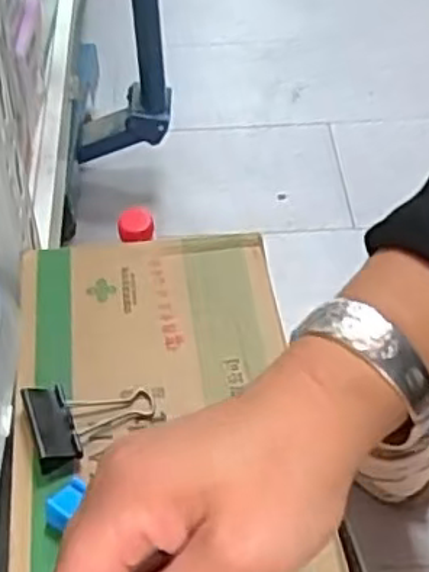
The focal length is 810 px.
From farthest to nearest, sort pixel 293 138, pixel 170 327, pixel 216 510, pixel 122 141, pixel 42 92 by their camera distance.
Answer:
1. pixel 293 138
2. pixel 122 141
3. pixel 42 92
4. pixel 170 327
5. pixel 216 510

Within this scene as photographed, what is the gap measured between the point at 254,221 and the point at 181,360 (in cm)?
53.3

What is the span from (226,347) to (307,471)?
295mm

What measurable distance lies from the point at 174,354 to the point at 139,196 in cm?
55.9

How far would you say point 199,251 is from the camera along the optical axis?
61.9cm

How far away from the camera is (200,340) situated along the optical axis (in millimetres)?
565

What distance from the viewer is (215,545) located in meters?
0.255

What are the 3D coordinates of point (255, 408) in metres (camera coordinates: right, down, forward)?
(0.014, 0.041, 0.282)

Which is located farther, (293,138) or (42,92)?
(293,138)

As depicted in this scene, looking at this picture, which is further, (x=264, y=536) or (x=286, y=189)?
(x=286, y=189)

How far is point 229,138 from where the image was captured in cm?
115.1

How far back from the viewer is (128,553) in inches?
10.48

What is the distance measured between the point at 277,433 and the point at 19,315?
0.350 m

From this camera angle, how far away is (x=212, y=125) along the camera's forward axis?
1.178m

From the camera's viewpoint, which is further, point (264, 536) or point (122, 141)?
point (122, 141)

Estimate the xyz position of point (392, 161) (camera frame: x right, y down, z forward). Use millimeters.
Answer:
(240, -170, 1122)

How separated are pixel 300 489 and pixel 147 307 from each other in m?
0.332

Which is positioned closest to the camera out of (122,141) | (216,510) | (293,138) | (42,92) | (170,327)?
(216,510)

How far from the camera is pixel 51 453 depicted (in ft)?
1.620

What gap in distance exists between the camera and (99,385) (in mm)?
534

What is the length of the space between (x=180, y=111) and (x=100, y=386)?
746mm

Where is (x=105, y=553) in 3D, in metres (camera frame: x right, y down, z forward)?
(-0.035, 0.085, 0.264)

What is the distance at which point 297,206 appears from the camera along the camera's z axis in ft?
3.504
